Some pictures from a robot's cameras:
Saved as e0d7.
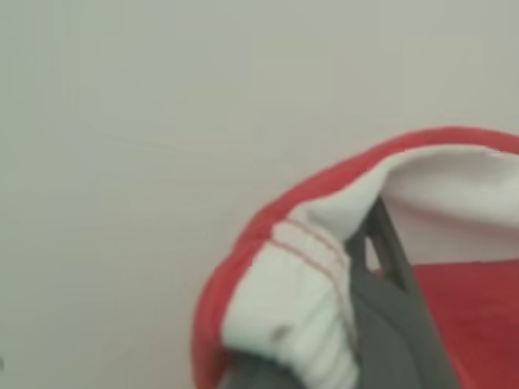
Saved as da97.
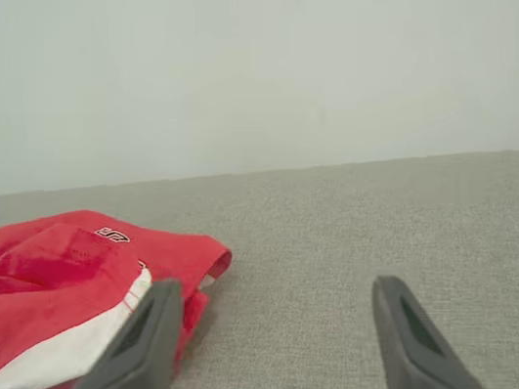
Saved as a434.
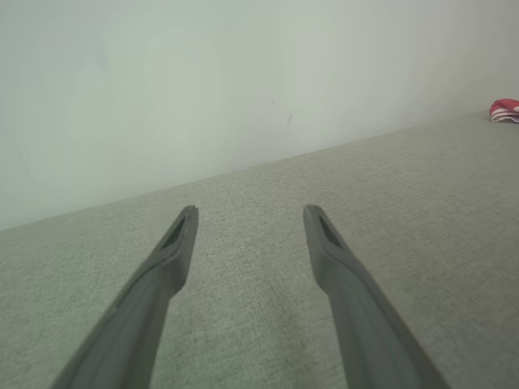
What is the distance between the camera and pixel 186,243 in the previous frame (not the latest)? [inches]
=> It's roughly 11.3 inches from the lens.
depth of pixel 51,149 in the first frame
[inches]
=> It's roughly 11.0 inches from the lens.
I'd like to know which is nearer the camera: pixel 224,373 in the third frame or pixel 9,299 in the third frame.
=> I'd say pixel 224,373 in the third frame.
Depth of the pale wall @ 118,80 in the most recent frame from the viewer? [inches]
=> Looks like 14.6 inches.
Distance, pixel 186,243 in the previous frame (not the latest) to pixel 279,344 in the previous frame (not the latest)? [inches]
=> Around 3.4 inches.
